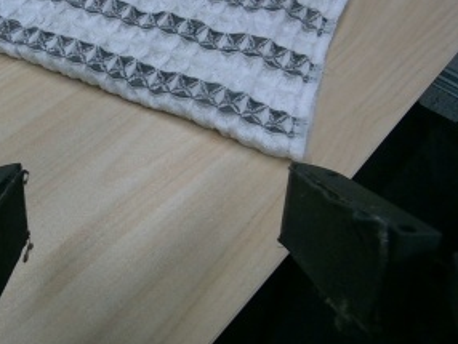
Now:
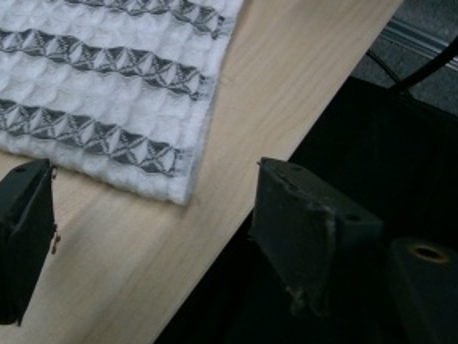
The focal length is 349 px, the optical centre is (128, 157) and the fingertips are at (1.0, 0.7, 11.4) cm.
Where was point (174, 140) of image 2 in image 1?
[290, 110]
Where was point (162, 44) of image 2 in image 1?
[277, 34]
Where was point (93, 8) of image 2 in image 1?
[214, 1]
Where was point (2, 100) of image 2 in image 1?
[143, 64]
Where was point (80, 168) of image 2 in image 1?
[213, 124]
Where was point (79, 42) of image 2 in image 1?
[205, 26]
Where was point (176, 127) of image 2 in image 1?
[292, 100]
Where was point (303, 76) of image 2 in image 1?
[395, 74]
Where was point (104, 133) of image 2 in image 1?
[232, 99]
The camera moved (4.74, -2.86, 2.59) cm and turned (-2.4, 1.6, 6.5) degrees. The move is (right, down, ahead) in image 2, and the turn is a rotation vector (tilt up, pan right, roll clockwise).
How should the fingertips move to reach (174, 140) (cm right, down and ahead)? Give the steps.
Same point in image 1: (290, 110)
Lens distortion: small
Corrected for the turn = (290, 110) rotated by (2.4, -1.6, -6.5) degrees = (272, 78)
Disparity in x = 272 - 174 = 98 px
Pixels from centre = 272 - 128 = 144 px
Depth = (focal length * move right - pixels from centre * move ahead) / disparity = (349 * 4.74 - 144 * 2.59) / 98 = (1654.26 - 372.96) / 98 = 1281.3 / 98 = 13.1 cm
Right of the camera = (x - centre x) * depth / focal length = (174 - 128) * 13.1 / 349 = 1.7 cm
Down from the camera = (y - centre y) * depth / focal length = (140 - 157) * 13.1 / 349 = -0.6 cm
From the fingertips = (right, down, depth) - fingertips = (1.7, -0.6, 13.1) - (1.0, 0.7, 11.4) = (0.7, -1.3, 1.7) cm
If I closed now, would that point be between the fingertips? no
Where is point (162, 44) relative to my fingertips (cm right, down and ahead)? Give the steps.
Same point in image 1: (277, 34)
Lens distortion: small
Corrected for the turn = (277, 34) rotated by (2.4, -1.6, -6.5) degrees = (252, 3)
Disparity in x = 252 - 162 = 90 px
Pixels from centre = 252 - 128 = 124 px
Depth = (focal length * move right - pixels from centre * move ahead) / disparity = (349 * 4.74 - 124 * 2.59) / 90 = (1654.26 - 321.16) / 90 = 1333.1 / 90 = 14.8 cm
Right of the camera = (x - centre x) * depth / focal length = (162 - 128) * 14.8 / 349 = 1.4 cm
Down from the camera = (y - centre y) * depth / focal length = (44 - 157) * 14.8 / 349 = -4.8 cm
From the fingertips = (right, down, depth) - fingertips = (1.4, -4.8, 14.8) - (1.0, 0.7, 11.4) = (0.4, -5.5, 3.4) cm
If I closed now, would that point be between the fingertips? no
